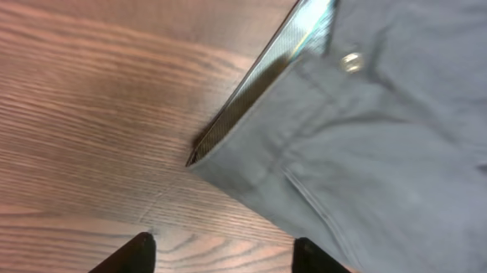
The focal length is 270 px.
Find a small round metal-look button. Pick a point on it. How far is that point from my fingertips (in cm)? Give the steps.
Where the fingertips would meet: at (222, 247), depth: about 9.5 cm
Small round metal-look button: at (352, 62), depth: about 23.0 cm
Ahead = object depth - fingertip depth = 23.0 - 9.5 = 13.5 cm
Right of the fingertips: about 10.9 cm
Down from the fingertips: about -10.9 cm
Total distance = sqrt(ahead^2 + right^2 + down^2) = sqrt(13.5^2 + 10.9^2 + (-10.9)^2) = 20.5 cm
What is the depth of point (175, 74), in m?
0.221
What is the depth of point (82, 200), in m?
0.235
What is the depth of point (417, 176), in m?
0.256
